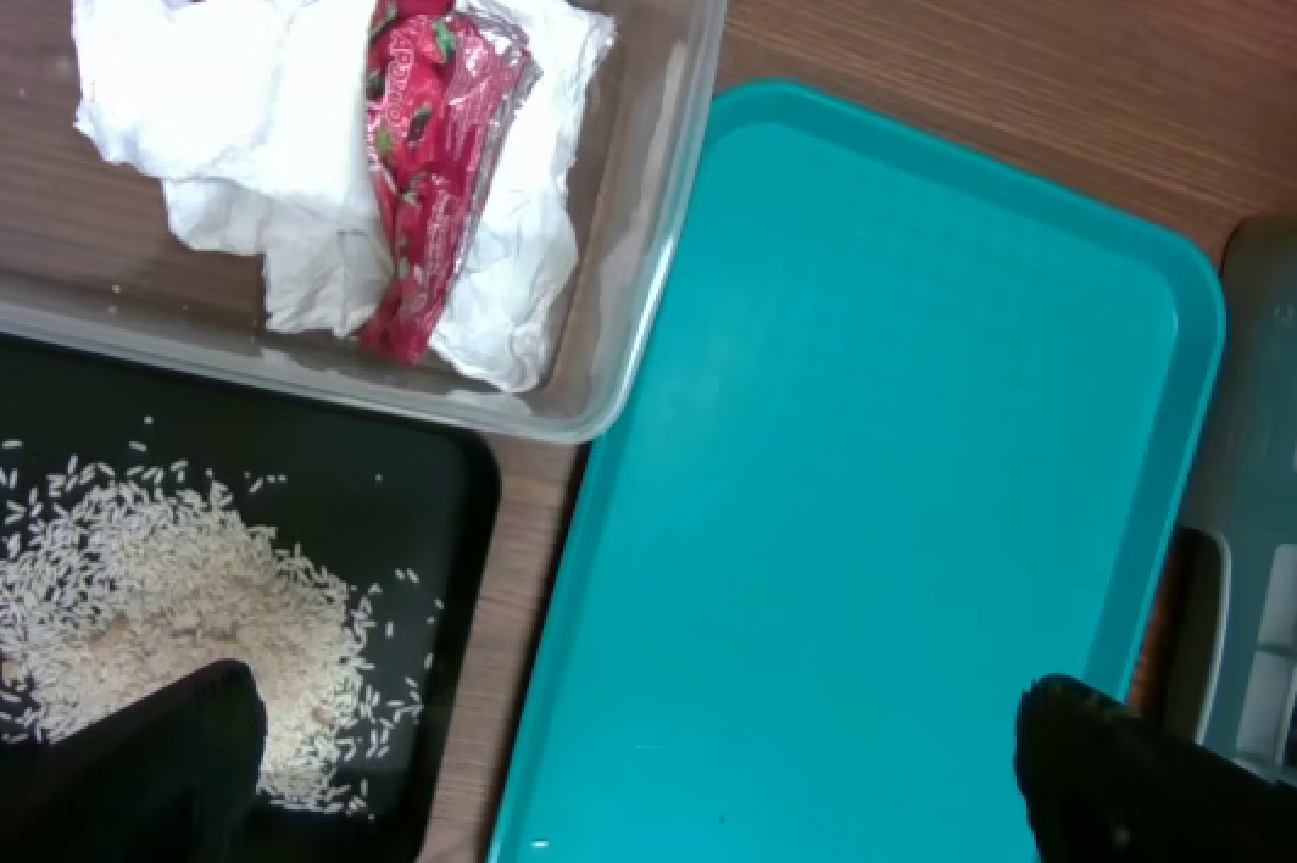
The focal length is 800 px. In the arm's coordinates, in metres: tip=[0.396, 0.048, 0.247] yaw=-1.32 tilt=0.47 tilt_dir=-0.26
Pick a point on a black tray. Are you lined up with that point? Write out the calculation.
Black tray: at (69, 401)
Where the gripper would land: (500, 477)
Offset right in the image ~ -0.161 m
Offset up in the image ~ 0.032 m
Image right, in the arm's axes = (cos(yaw), sin(yaw)) = (cos(-1.32), sin(-1.32)) = (0.248, -0.969)
Image up, in the arm's axes = (-sin(yaw), cos(yaw)) = (0.969, 0.248)
Move = offset right * image right + offset up * image up = -0.161 * (0.248, -0.969) + 0.032 * (0.969, 0.248) = (-0.009, 0.164) m
New position = tip + move = (0.396, 0.048) + (-0.009, 0.164) = (0.387, 0.212) m
Distance to move = sqrt((-0.009)**2 + 0.164**2) = 0.164 m
Lined up (within 0.02 m)? 0.164 >= 0.02, so no
